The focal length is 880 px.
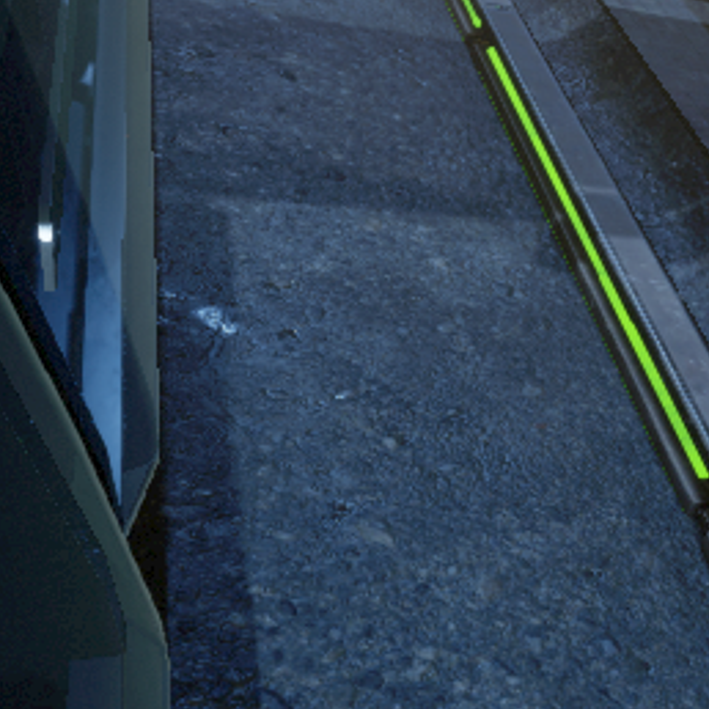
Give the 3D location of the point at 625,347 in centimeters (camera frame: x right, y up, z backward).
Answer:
(305, 9, -967)

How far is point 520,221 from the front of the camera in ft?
38.6

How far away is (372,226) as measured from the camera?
11.2m

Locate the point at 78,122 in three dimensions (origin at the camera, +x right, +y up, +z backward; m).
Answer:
(-1.80, 1.53, -7.15)

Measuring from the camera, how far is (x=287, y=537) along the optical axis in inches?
296

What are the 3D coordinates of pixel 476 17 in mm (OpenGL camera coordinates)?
(2213, 5519, -15852)

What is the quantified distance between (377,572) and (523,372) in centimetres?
317

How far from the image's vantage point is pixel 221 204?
36.4 feet

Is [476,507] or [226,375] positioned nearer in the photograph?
[476,507]

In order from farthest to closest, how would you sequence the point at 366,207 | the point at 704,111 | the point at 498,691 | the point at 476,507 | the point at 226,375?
the point at 704,111 > the point at 366,207 > the point at 226,375 > the point at 476,507 > the point at 498,691

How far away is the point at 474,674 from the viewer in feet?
21.7

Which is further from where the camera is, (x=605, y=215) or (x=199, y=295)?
(x=605, y=215)

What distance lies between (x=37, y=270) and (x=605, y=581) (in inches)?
194

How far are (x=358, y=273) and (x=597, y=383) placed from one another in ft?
9.71

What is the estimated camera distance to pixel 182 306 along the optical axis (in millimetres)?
9629

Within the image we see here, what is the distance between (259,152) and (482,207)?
2808mm

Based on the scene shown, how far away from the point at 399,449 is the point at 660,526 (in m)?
2.62

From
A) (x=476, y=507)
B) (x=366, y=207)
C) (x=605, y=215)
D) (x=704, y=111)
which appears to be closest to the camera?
(x=476, y=507)

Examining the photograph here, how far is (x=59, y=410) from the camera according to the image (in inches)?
118

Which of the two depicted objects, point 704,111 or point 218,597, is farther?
point 704,111

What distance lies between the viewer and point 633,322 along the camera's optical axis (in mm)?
9937

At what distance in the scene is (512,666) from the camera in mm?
6687

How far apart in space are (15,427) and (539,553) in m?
5.93
